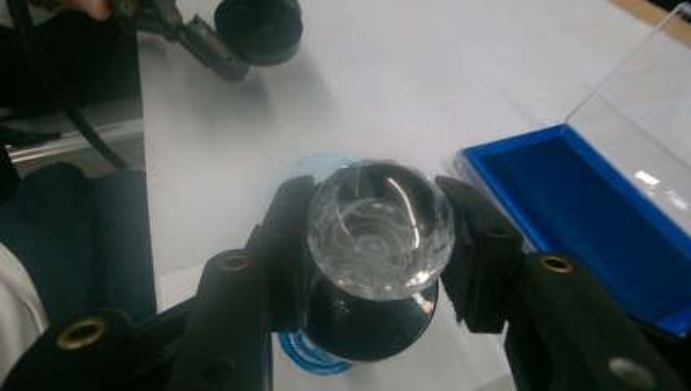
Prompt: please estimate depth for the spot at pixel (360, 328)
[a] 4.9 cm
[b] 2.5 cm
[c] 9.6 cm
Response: c

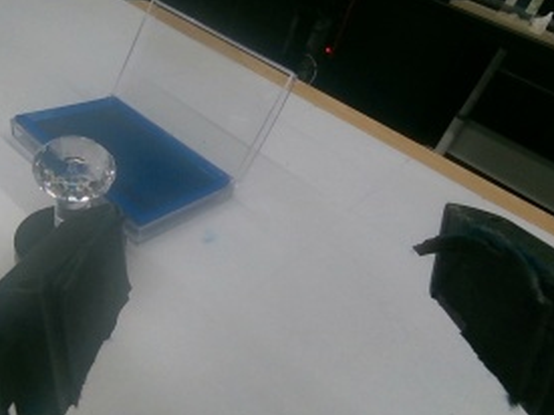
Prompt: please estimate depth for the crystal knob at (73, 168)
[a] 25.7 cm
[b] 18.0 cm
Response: b

